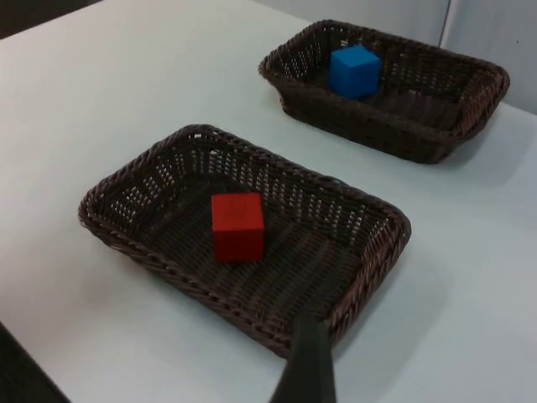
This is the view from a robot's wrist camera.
**The length of the red cube at (237, 211) is what, in meters? No need to be exact. Answer in JSON.**
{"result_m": 0.07}

**Can I get the width of the red cube at (237, 211), in meters? No need to be exact. Answer in JSON.**
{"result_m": 0.05}

**i need the depth for the red cube at (237, 211)
[meters] No need to be exact. Answer in JSON.**
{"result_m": 0.50}

